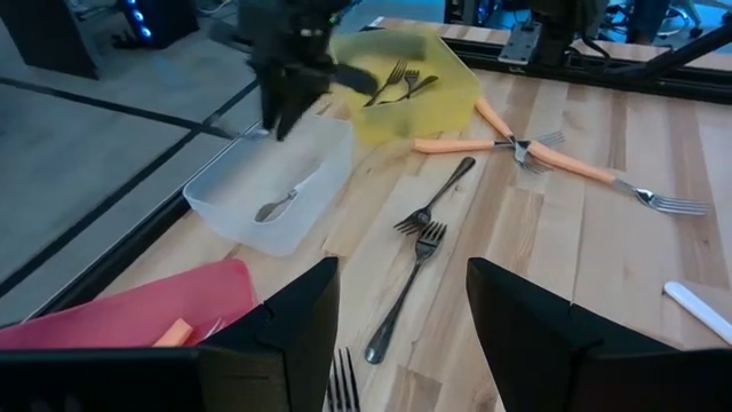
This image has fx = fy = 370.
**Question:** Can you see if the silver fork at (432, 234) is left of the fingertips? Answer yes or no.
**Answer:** no

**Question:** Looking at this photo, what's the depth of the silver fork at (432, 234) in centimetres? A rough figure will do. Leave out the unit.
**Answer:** 41

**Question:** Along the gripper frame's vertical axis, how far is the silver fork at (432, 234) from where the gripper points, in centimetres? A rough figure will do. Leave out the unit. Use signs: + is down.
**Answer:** 11

